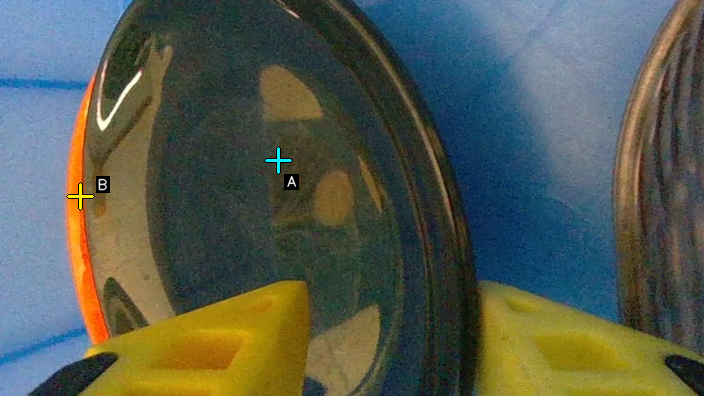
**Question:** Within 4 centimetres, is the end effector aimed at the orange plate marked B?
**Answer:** No.

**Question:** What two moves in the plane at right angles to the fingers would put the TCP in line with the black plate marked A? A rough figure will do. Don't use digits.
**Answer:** Three centimetres left, one centimetre up.

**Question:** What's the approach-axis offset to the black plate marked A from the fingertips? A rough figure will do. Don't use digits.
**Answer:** Four centimetres.

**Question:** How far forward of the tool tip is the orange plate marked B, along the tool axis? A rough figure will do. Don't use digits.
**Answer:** Six centimetres.

